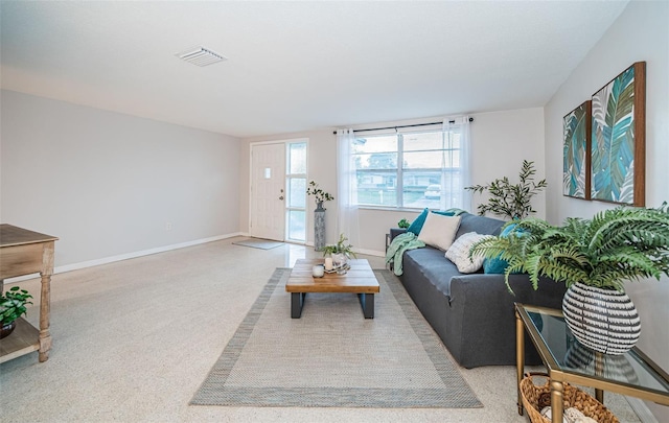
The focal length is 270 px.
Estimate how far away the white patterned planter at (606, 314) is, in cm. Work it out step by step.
Edges: (564, 318), (640, 318)
True size ~ 29.4 cm
Apparent size = 640 - 564 = 76 px
Distance from the camera = focal length * true size / apparent size = 270 * 29.4 / 76 = 104.4 cm
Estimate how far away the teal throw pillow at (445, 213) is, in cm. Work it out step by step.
Edges: (430, 211), (456, 214)
True size ~ 33.6 cm
Apparent size = sqrt((456 - 430)**2 + (214 - 211)**2) = 26 px
Distance from the camera = focal length * true size / apparent size = 270 * 33.6 / 26 = 348.9 cm
